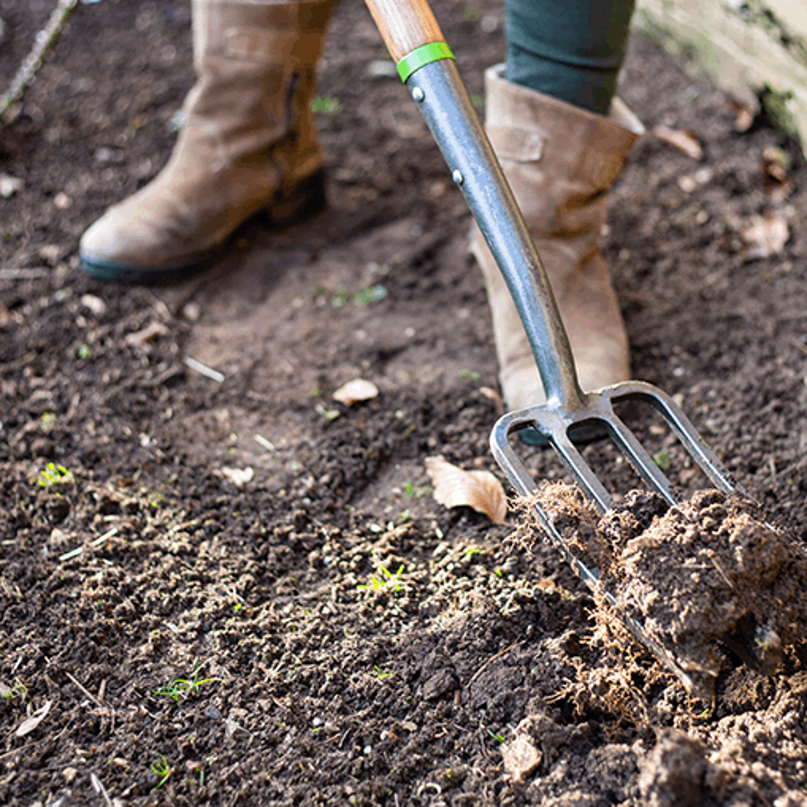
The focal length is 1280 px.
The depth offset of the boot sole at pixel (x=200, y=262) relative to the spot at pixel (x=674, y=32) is -25.7cm.
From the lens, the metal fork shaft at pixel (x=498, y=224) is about 80.8cm away.
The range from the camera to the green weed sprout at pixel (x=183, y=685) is 77.6cm.
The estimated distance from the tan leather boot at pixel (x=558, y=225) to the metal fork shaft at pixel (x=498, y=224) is 16.6cm.
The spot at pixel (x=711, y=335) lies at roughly 101.6cm from the camera.
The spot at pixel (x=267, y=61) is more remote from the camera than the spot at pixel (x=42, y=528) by 20.4cm.
